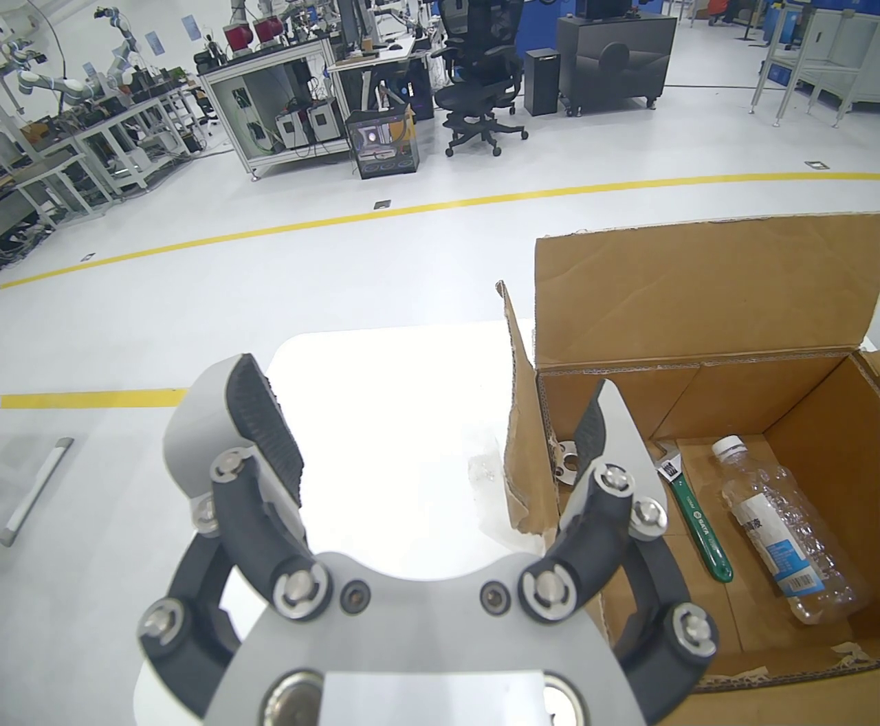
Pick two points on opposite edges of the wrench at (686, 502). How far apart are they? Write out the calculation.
True size ≈ 15.8 cm
Endpoints: (659, 441), (723, 582)
Size in the image = √((723 - 659)² + (582 - 441)²) = 155 px
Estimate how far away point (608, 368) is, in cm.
31.2
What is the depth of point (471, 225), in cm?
194.5
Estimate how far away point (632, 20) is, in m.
2.268
